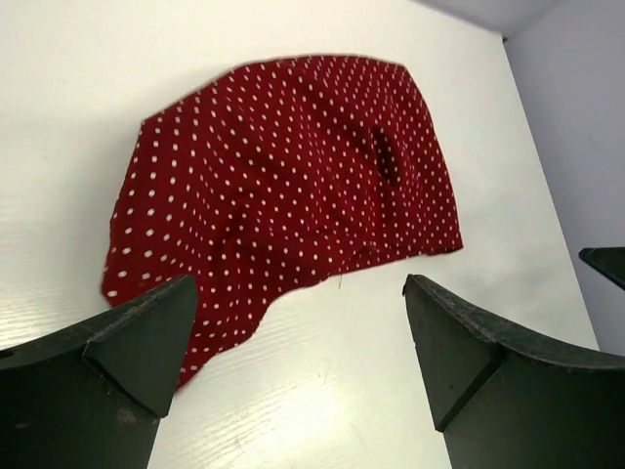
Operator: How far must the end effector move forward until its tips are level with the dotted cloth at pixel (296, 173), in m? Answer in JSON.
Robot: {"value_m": 0.166}
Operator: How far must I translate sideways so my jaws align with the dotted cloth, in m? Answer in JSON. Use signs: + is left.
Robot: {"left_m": 0.009}
